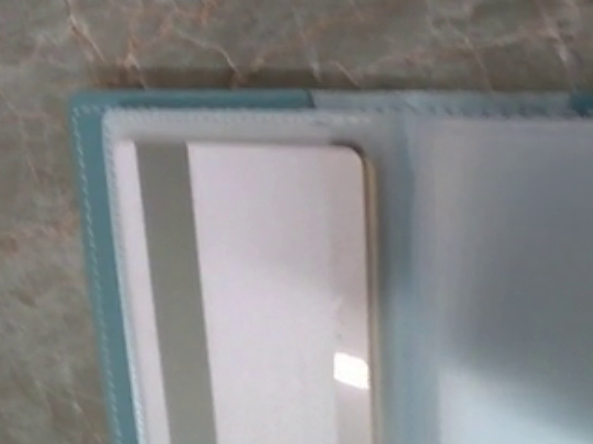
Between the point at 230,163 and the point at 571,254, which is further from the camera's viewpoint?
the point at 230,163

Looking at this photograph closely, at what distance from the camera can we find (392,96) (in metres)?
0.12

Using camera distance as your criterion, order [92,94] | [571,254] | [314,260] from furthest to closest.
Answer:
[92,94] → [314,260] → [571,254]

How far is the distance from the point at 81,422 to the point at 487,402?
117mm

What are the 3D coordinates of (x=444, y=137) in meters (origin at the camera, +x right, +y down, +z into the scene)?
(0.022, -0.012, 0.104)

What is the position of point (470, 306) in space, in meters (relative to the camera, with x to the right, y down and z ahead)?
(0.026, 0.013, 0.109)

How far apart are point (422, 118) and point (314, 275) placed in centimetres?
3.3

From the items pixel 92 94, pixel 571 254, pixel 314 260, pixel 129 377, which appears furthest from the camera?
pixel 129 377

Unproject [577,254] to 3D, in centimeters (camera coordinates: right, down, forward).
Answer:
(3.9, 0.4, 9.7)

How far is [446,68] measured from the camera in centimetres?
11.2

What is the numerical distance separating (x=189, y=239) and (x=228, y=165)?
0.02 metres

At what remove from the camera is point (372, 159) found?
0.373 ft

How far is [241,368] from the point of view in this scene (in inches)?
5.49

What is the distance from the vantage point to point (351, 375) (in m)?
0.12

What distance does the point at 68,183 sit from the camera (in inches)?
6.70

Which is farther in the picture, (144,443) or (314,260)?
(144,443)

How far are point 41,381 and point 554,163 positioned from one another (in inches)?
5.89

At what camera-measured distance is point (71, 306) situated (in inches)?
7.10

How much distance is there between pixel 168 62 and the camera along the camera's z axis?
0.14 meters

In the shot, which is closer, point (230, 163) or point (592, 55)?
point (592, 55)

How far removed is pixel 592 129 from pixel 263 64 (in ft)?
0.20

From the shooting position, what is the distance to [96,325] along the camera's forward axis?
0.17 metres

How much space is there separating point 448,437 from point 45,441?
0.415 ft
